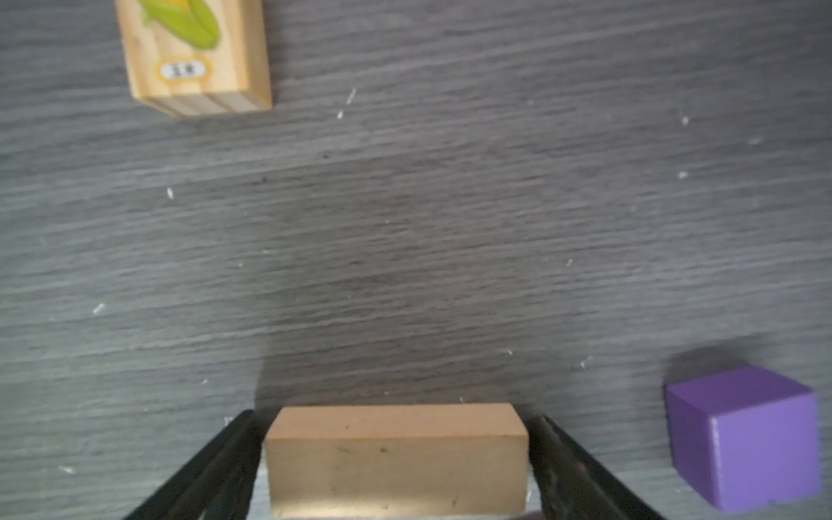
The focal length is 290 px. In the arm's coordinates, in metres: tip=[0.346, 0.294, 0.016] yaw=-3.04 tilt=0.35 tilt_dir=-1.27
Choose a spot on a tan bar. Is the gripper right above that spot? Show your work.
Tan bar: at (396, 459)
Where the gripper would land: (395, 429)
Error right in the picture ~ 0.002 m
Error up in the picture ~ 0.000 m
Picture right, in the arm's axes = (cos(yaw), sin(yaw)) = (cos(-3.04), sin(-3.04)) = (-0.995, -0.101)
Picture up, in the arm's axes = (-sin(yaw), cos(yaw)) = (0.101, -0.995)
Move = error right * picture right + error up * picture up = 0.002 * (-0.995, -0.101) + 0.000 * (0.101, -0.995) = (-0.002, 0.000) m
Goal = tip + move = (0.346, 0.294) + (-0.002, 0.000) = (0.344, 0.294) m
Distance to move = sqrt((-0.002)**2 + 0.000**2) = 0.002 m
Lined up (within 0.02 m)? 0.002 < 0.02, so yes
